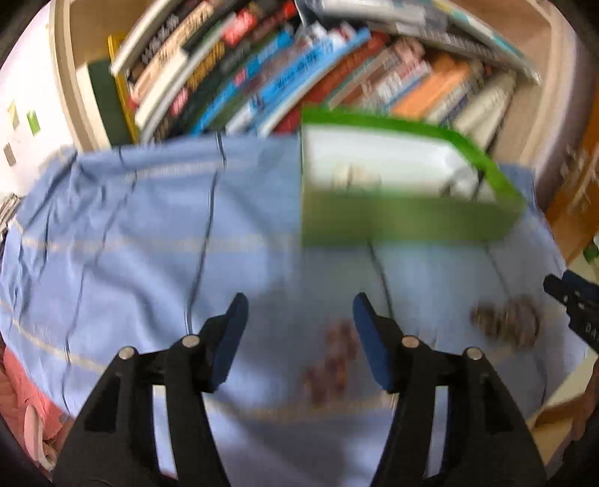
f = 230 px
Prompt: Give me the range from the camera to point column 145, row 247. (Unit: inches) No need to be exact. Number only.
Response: 9

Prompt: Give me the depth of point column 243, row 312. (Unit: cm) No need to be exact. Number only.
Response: 11

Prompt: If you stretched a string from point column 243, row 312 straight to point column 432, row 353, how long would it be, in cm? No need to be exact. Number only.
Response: 9

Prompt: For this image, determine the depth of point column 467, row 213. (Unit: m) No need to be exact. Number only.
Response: 0.18

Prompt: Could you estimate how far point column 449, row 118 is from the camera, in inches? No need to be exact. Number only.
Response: 12

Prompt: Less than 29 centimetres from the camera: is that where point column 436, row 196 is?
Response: Yes.

